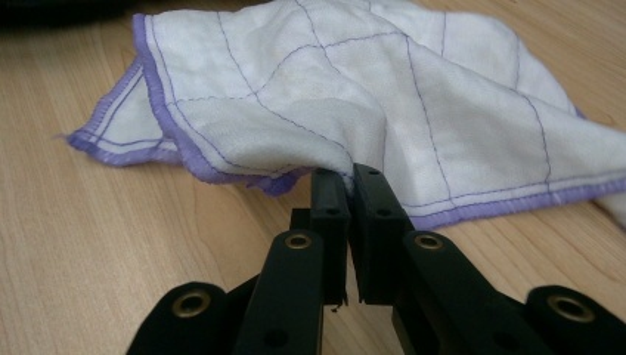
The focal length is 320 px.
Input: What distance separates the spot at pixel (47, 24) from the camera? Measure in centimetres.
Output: 20.7 centimetres
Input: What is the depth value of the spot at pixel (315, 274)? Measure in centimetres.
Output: 6.1 centimetres
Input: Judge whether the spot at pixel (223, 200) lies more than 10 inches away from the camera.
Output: no
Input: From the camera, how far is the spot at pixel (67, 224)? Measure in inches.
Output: 5.4 inches
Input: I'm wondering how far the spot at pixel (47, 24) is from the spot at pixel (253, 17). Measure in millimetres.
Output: 138 millimetres
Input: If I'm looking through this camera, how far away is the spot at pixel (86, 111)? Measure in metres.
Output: 0.171 metres
